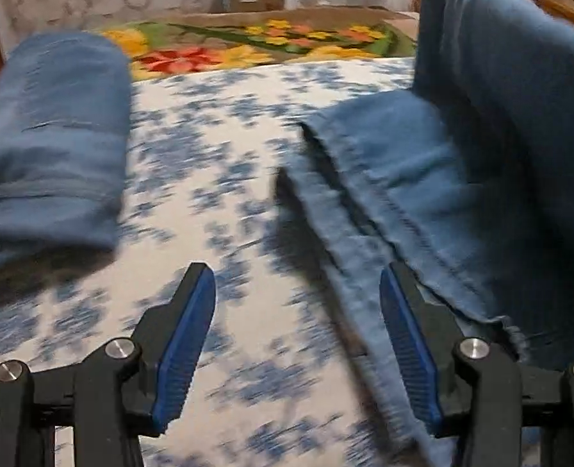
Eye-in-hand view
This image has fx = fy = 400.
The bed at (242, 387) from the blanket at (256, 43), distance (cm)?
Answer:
Around 107.8 cm.
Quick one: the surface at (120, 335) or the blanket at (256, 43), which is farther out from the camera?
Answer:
The farther one is the blanket at (256, 43).
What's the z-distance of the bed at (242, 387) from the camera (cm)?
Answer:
Looks like 18.8 cm.
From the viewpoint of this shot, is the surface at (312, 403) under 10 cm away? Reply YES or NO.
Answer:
NO.
